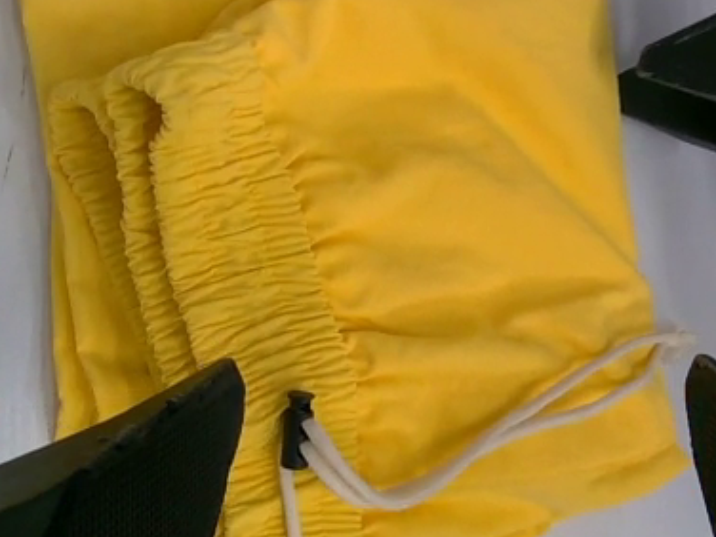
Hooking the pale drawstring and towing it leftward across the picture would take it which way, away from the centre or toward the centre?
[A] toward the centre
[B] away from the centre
A
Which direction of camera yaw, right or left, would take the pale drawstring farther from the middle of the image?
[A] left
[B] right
A
